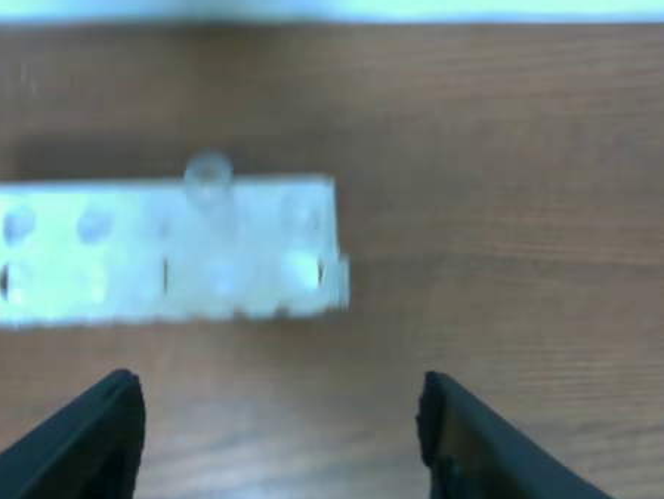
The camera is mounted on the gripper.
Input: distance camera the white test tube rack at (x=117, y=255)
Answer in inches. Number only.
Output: 7.9
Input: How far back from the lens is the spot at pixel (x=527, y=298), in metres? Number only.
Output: 0.313
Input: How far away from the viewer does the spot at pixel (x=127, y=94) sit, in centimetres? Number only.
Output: 30.3
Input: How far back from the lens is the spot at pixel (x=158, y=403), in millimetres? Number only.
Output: 270
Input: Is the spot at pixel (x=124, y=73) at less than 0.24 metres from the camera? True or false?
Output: false
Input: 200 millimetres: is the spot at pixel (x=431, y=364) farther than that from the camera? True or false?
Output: true
